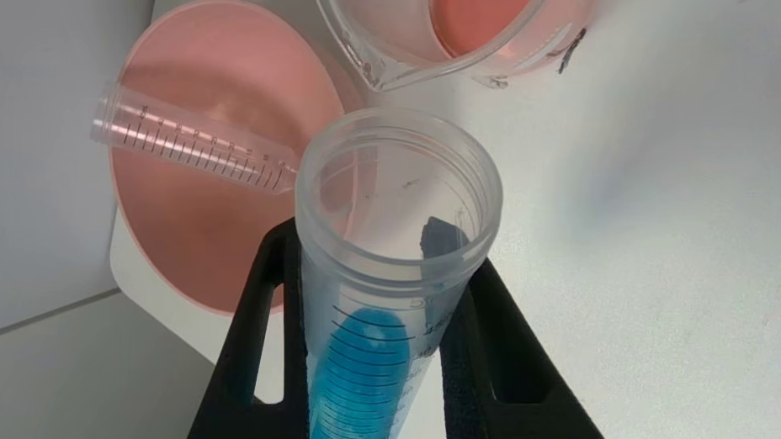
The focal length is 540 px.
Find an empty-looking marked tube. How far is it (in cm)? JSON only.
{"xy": [192, 147], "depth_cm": 27.1}
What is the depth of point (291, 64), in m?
0.28
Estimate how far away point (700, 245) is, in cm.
23.1
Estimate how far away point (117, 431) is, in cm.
61.2
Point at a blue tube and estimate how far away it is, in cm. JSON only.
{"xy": [376, 311], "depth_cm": 9.7}
